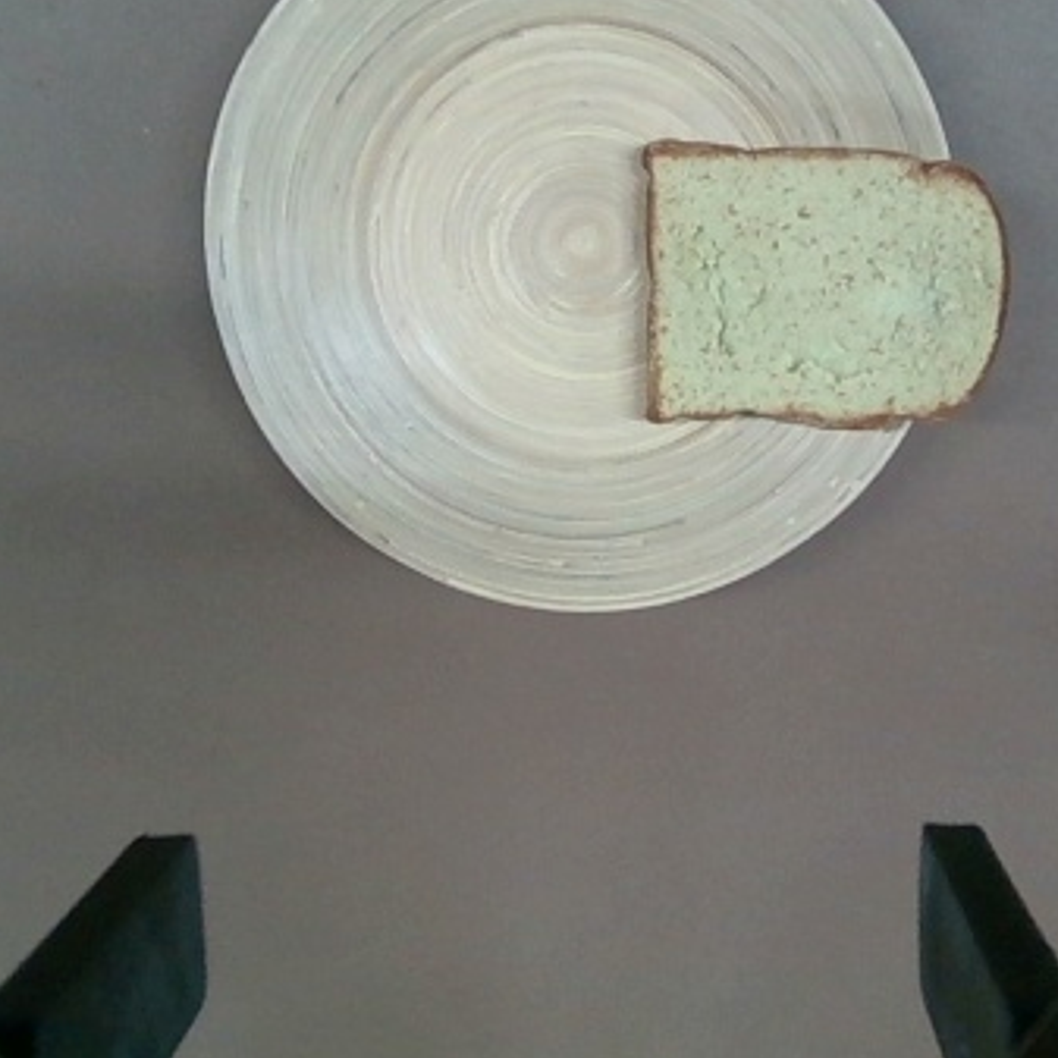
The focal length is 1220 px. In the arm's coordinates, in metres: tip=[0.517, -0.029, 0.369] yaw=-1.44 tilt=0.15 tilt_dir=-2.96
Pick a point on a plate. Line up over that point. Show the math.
Plate: at (441, 111)
Going straight down, the gripper lands at: (612, 336)
Gap right in the picture: about -0.068 m
Gap up in the picture: about 0.097 m
Picture right, in the arm's axes = (cos(yaw), sin(yaw)) = (cos(-1.44), sin(-1.44)) = (0.130, -0.991)
Picture up, in the arm's axes = (-sin(yaw), cos(yaw)) = (0.991, 0.130)
Move = gap right * picture right + gap up * picture up = -0.068 * (0.130, -0.991) + 0.097 * (0.991, 0.130) = (0.087, 0.080) m
Goal = tip + move = (0.517, -0.029) + (0.087, 0.080) = (0.604, 0.051) m
Length of the move = sqrt(0.087^2 + 0.080^2) = 0.118 m
Lined up before moving (within 0.02 m)? 0.118 >= 0.02, so no
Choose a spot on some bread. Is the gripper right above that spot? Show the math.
Bread: at (827, 284)
Going straight down, the gripper lands at: (612, 336)
Gap right in the picture: about 0.086 m
Gap up in the picture: about 0.027 m
Picture right, in the arm's axes = (cos(yaw), sin(yaw)) = (cos(-1.44), sin(-1.44)) = (0.130, -0.991)
Picture up, in the arm's axes = (-sin(yaw), cos(yaw)) = (0.991, 0.130)
Move = gap right * picture right + gap up * picture up = 0.086 * (0.130, -0.991) + 0.027 * (0.991, 0.130) = (0.038, -0.082) m
Goal = tip + move = (0.517, -0.029) + (0.038, -0.082) = (0.555, -0.111) m
Length of the move = sqrt(0.038^2 + (-0.082)^2) = 0.090 m
Lined up (within 0.02 m)? 0.090 >= 0.02, so no
